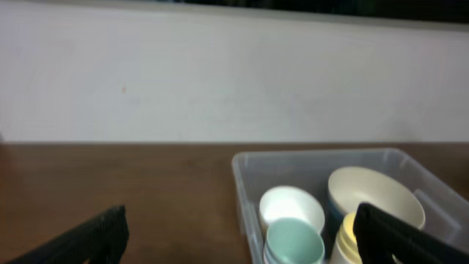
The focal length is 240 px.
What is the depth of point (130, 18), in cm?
54.7
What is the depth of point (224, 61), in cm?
62.1
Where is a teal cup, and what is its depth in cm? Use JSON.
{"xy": [294, 246], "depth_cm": 34.7}
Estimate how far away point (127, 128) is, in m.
0.691
